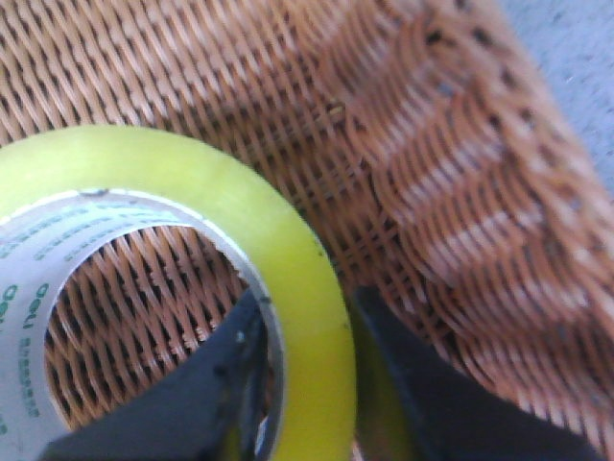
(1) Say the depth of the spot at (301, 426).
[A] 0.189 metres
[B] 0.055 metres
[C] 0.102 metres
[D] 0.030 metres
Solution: C
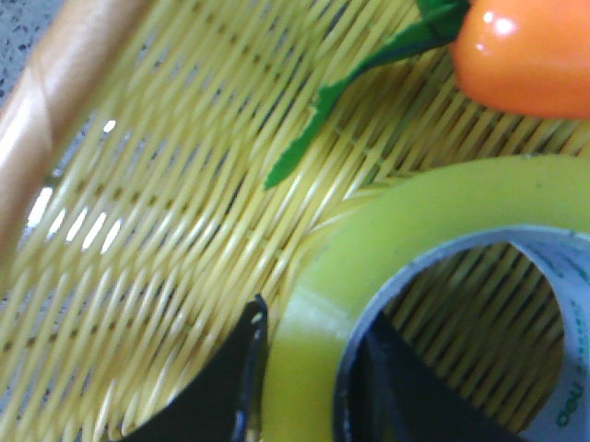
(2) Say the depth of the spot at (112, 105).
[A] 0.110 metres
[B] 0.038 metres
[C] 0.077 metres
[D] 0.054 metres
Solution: A
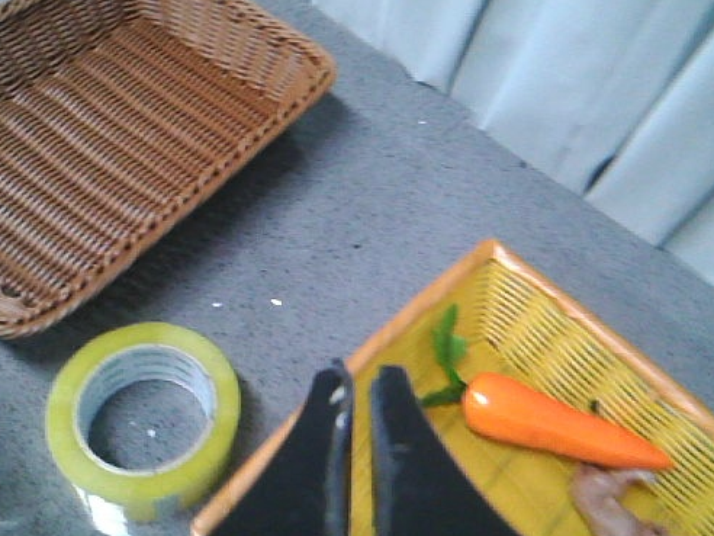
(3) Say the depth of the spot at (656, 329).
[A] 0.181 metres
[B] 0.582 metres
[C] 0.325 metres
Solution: B
